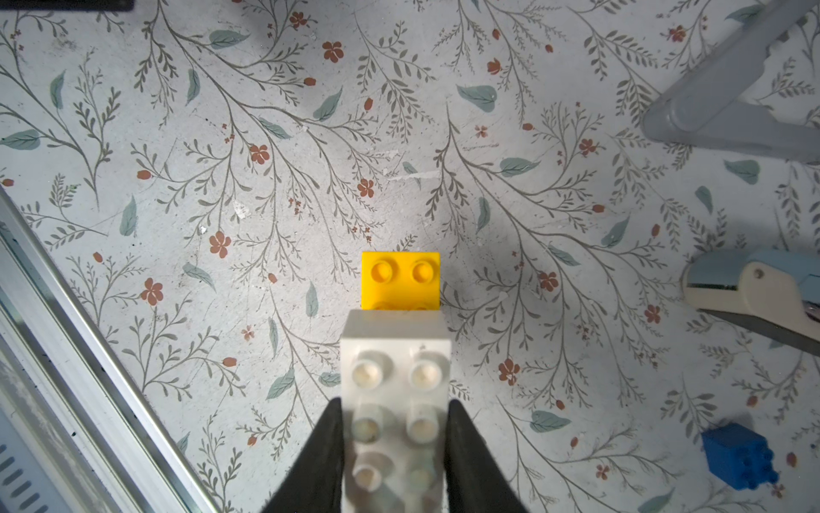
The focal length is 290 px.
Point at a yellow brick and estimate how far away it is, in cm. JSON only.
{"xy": [399, 276], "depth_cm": 11.6}
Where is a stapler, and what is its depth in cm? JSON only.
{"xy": [721, 287], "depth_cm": 20.7}
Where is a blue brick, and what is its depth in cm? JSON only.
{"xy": [739, 453], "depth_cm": 21.8}
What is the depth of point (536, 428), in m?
0.235
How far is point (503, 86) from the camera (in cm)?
23.2
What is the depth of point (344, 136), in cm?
23.0
